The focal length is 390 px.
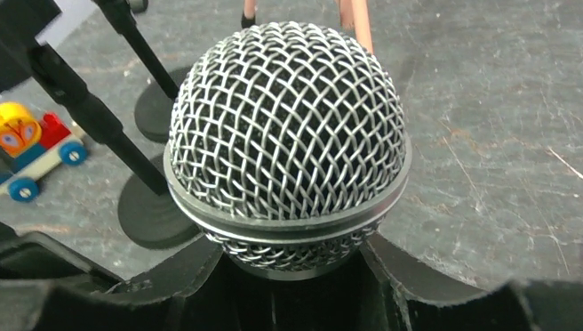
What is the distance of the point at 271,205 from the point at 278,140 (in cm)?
1.3

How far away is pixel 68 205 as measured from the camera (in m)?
0.422

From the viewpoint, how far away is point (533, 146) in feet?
1.107

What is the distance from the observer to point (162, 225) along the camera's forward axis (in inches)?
14.19

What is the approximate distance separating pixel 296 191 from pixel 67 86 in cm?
24.3

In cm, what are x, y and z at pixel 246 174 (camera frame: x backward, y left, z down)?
(-7.3, 0.8, 0.2)

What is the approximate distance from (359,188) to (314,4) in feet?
1.662

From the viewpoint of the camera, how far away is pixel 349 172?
75 mm

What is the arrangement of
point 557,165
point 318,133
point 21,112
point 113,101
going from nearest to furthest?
1. point 318,133
2. point 557,165
3. point 21,112
4. point 113,101

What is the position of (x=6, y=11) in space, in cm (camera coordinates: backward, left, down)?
(-21.0, 15.5, -8.4)

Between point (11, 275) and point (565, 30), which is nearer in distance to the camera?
point (11, 275)

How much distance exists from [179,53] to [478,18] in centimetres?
38.6

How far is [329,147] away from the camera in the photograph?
73mm

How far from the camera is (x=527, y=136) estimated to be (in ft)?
1.131

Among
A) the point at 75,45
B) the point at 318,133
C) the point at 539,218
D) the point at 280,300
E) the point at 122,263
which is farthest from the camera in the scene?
the point at 75,45

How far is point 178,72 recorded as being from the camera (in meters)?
0.486

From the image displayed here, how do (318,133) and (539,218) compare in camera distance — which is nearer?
(318,133)

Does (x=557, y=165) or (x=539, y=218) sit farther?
(x=557, y=165)

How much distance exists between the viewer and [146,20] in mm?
606

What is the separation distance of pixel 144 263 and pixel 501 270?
0.306 m

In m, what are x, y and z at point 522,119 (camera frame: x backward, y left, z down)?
(-0.356, -0.217, -0.043)

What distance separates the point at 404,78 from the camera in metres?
0.417
